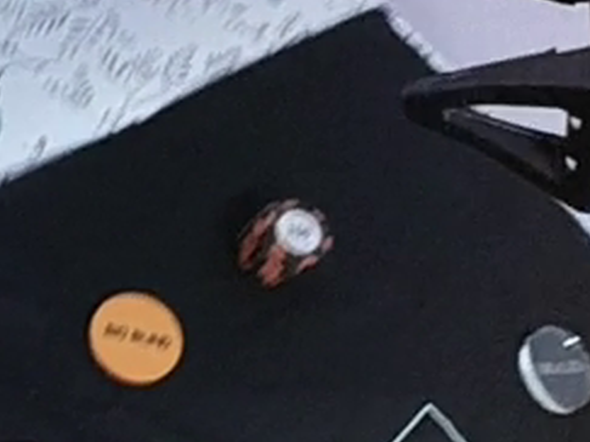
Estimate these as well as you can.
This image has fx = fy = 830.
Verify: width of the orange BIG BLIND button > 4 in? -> nope
